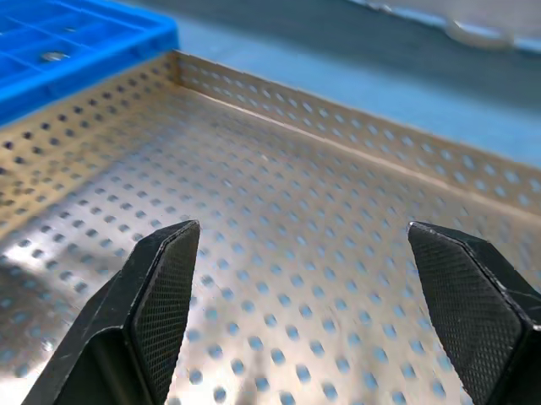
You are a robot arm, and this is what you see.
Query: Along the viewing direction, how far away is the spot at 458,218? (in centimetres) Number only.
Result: 22.5
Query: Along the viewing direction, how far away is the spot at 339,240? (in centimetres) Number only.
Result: 21.5
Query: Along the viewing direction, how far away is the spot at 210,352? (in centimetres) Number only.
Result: 16.9
